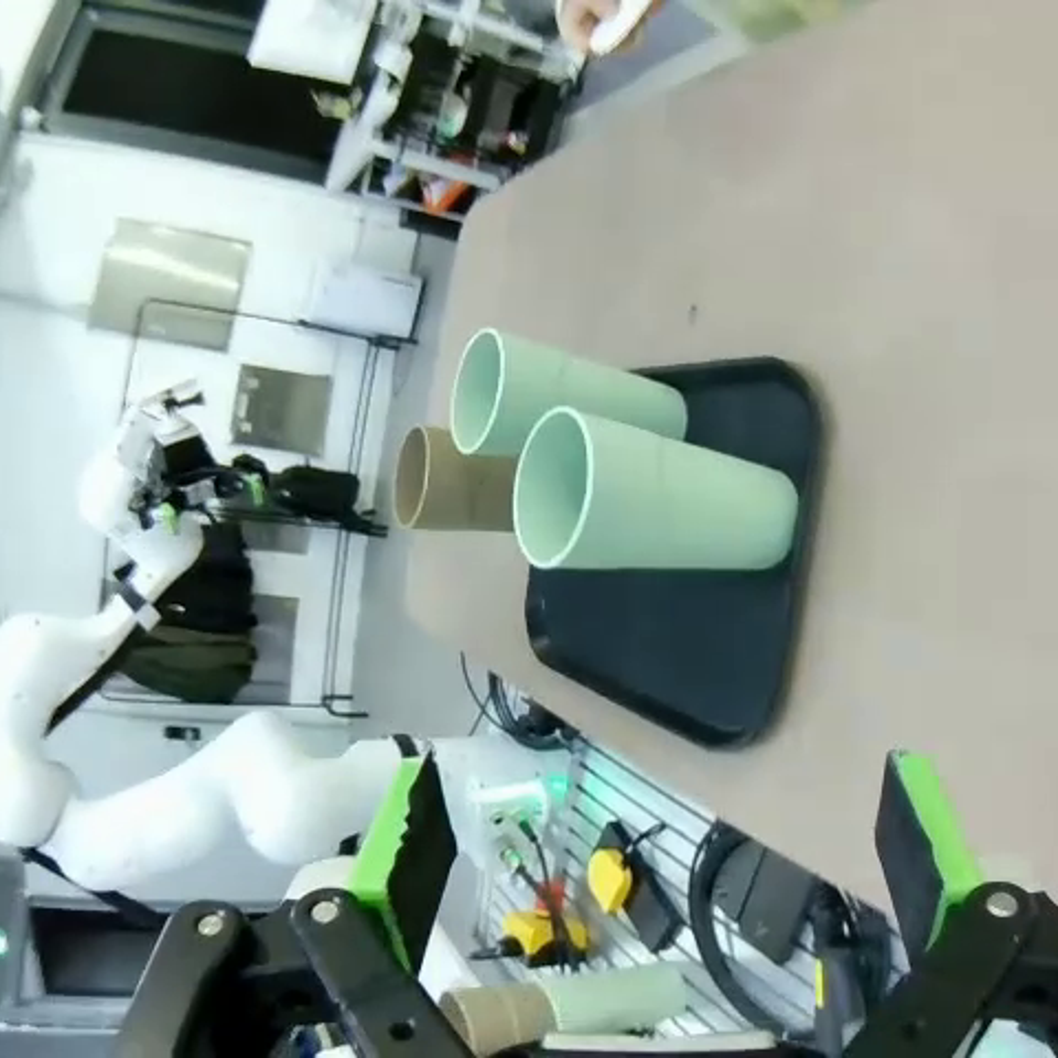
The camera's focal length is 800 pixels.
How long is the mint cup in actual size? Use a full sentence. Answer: In real life, the mint cup is about 17.2 centimetres long.
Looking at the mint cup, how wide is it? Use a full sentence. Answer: To grasp the mint cup, the gripper must open about 7.4 centimetres.
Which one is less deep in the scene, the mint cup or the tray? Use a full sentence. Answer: Comparing the mint cup and the tray, the smaller distance from the camera belongs to the mint cup.
